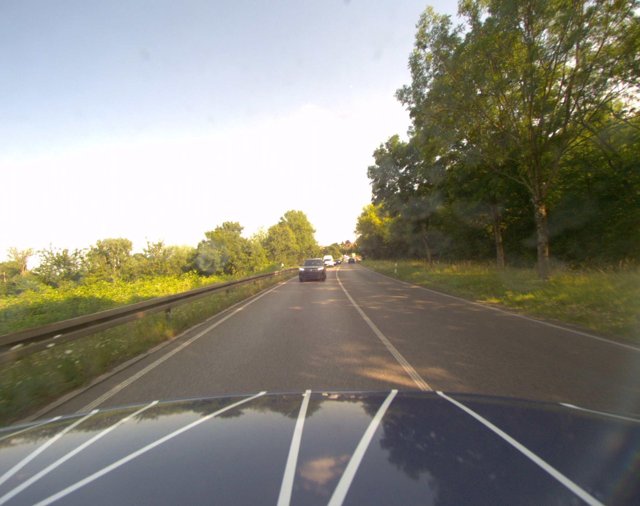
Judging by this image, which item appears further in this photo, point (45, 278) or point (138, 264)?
point (138, 264)

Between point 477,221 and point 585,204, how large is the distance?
8087 mm

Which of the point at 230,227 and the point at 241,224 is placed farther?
the point at 241,224

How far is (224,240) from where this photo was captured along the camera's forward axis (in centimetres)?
3168

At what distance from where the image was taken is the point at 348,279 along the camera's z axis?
1981 cm

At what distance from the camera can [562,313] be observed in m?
7.45

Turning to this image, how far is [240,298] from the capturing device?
32.3 feet

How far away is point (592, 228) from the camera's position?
1955cm

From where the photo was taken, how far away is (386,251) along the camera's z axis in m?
67.5

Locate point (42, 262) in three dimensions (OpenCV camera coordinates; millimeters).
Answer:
(-22609, 745, 19613)

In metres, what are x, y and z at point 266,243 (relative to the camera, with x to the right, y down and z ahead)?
(-11.93, -2.13, 55.22)

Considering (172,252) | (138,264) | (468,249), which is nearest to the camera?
(468,249)

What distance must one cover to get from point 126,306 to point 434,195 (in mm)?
18731

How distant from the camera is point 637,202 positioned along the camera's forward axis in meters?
19.0

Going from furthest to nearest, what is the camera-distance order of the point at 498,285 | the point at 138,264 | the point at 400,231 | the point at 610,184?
the point at 400,231 → the point at 138,264 → the point at 610,184 → the point at 498,285

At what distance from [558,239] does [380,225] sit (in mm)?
35040

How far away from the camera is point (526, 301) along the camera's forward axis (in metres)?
8.67

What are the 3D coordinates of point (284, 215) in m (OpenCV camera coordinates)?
(-9.27, -9.56, 64.84)

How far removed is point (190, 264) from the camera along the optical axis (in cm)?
3096

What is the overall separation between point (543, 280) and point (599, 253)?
1198 cm

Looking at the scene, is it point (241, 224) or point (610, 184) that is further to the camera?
point (241, 224)

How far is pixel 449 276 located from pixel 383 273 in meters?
9.23

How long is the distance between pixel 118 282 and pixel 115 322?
1127cm
